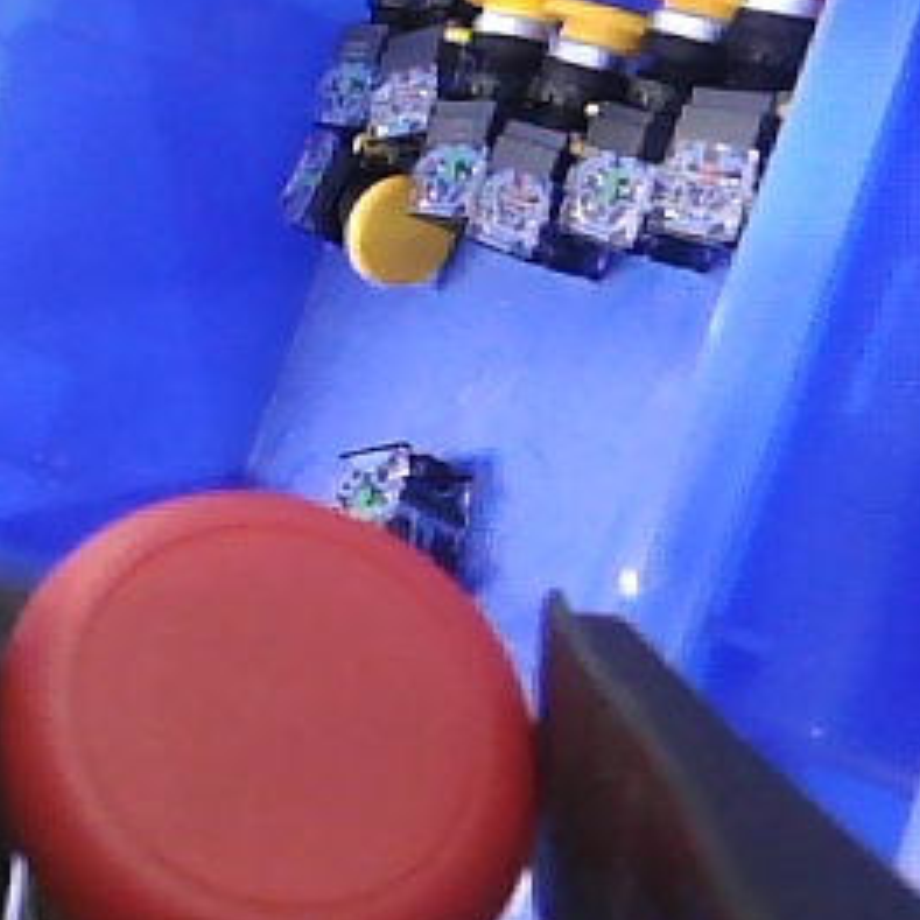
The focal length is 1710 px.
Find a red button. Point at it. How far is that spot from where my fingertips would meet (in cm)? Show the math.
Where the fingertips would meet: pixel (272, 754), depth ≈ 11.7 cm
Red button: pixel (267, 743), depth ≈ 10.3 cm
Forward = object depth − fingertip depth = 10.3 − 11.7 = -1.4 cm
Right of the fingertips ≈ 0.0 cm
Down from the fingertips ≈ -0.4 cm
Distance = √(forward² + right² + down²) = √((-1.4)² + 0.0² + (-0.4)²) = 1.5 cm
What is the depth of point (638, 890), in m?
0.092
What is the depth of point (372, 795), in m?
0.102
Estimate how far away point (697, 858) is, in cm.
8.3
